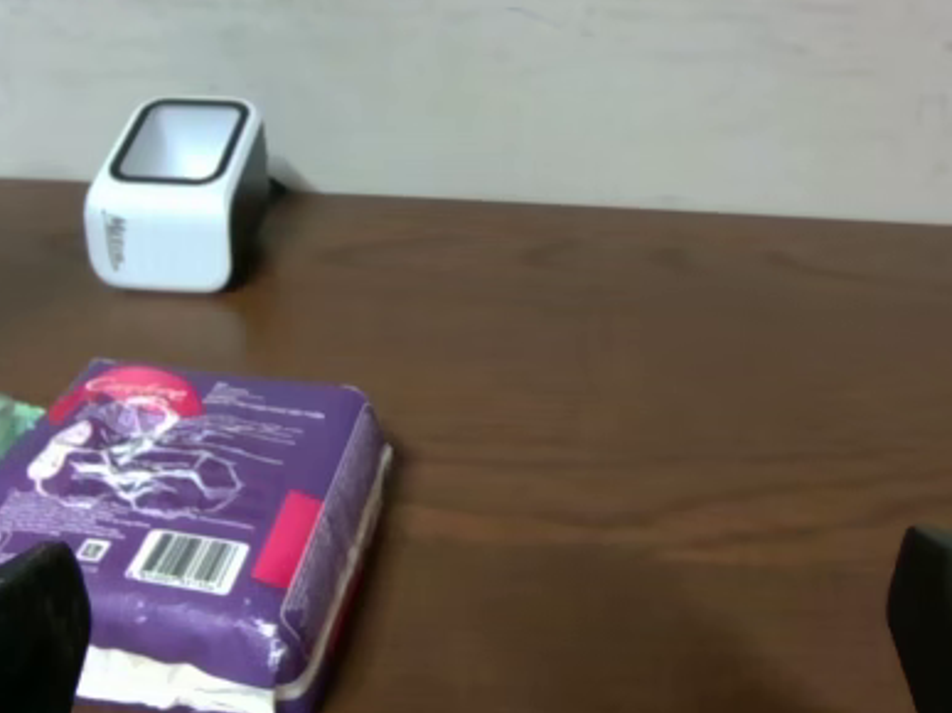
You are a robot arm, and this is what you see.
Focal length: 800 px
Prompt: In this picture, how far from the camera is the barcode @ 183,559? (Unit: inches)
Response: 9.2 in

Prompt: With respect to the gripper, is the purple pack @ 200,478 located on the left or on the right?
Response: Left

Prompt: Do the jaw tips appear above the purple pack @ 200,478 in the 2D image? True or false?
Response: False

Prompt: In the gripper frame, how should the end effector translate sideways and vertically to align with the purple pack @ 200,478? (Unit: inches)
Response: 3.6 in left, 3.4 in down

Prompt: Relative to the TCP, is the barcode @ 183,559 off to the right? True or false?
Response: False

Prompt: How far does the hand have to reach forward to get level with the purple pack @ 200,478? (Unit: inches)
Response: 5.7 in

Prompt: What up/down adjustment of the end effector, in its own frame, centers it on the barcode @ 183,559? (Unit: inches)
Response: 3.6 in down

